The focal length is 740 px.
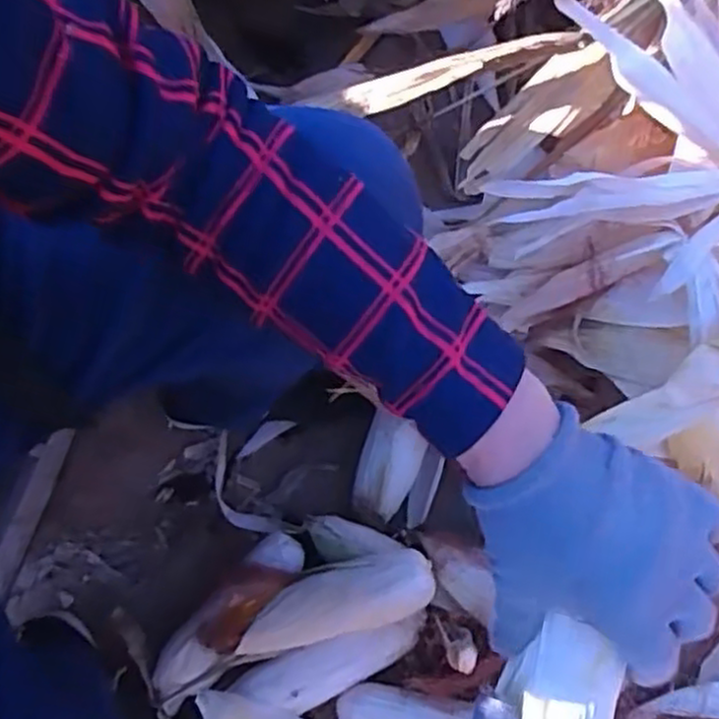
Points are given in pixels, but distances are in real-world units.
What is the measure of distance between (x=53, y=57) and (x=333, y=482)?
0.553 m

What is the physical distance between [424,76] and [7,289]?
32.8 cm

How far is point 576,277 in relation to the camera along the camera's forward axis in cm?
63.9

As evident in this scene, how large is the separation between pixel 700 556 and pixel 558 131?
36.6 centimetres

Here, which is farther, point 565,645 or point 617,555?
point 565,645

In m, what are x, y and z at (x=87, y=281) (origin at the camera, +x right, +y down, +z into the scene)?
(-0.144, -0.041, 0.390)

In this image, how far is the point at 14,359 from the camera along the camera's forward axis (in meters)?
0.398

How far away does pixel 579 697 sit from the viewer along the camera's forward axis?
34.6 cm

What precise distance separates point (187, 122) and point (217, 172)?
0.074ft

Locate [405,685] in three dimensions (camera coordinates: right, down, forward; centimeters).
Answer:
(4.1, 28.9, 65.5)

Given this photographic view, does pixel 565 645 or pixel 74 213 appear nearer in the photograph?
pixel 74 213

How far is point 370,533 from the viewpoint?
0.699 meters

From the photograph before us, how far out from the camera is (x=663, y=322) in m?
0.640

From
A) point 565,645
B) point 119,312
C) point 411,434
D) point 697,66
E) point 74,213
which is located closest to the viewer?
point 74,213

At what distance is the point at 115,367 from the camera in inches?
16.57

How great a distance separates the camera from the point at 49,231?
368mm

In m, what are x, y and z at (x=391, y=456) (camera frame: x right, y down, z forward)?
(0.031, 0.094, 0.714)

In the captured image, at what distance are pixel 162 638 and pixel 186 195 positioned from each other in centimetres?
52.7

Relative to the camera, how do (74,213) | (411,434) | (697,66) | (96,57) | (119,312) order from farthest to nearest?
1. (411,434)
2. (697,66)
3. (119,312)
4. (74,213)
5. (96,57)

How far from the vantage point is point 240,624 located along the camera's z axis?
25.39 inches

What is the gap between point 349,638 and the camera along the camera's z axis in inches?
25.90

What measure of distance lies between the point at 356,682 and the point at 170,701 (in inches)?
6.61

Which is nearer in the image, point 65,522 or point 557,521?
point 557,521
